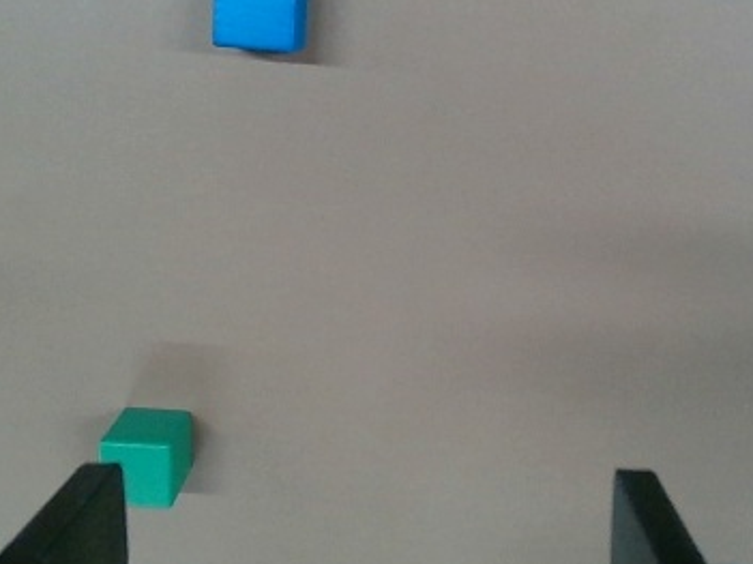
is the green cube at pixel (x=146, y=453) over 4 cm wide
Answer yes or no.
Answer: yes
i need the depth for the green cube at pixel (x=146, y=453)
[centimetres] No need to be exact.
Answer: 56 cm
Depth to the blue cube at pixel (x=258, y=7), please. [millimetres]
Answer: 499 mm
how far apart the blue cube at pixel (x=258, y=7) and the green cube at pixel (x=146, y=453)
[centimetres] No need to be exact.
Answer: 31 cm
